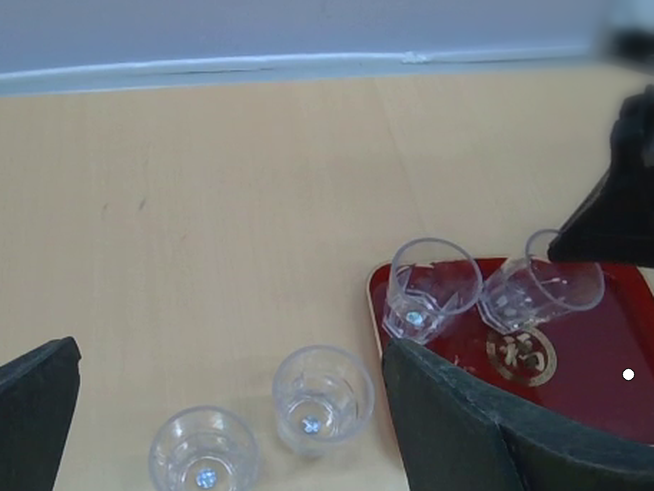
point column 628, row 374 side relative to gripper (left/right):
right
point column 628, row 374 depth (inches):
17.1
